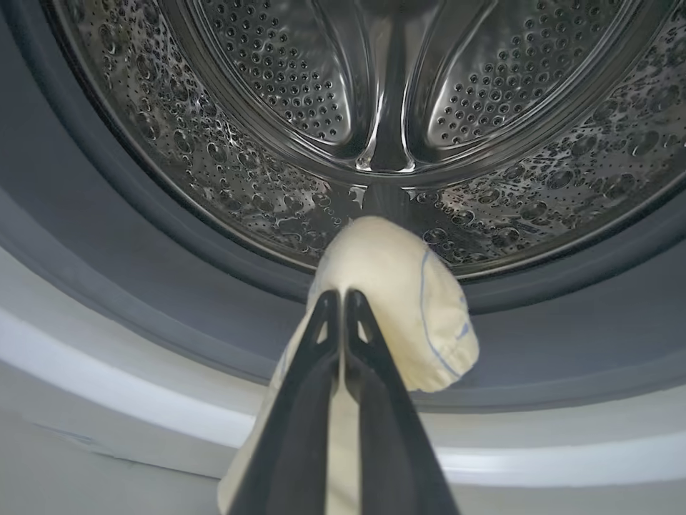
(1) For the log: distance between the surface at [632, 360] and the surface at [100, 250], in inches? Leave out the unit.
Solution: 9
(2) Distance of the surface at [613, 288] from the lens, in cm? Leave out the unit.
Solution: 17
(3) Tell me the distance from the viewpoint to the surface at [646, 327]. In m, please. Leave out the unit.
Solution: 0.15
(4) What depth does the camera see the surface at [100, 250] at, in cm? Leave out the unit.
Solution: 15
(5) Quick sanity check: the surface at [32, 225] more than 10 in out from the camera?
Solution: no
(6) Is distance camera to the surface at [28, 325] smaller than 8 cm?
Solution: no
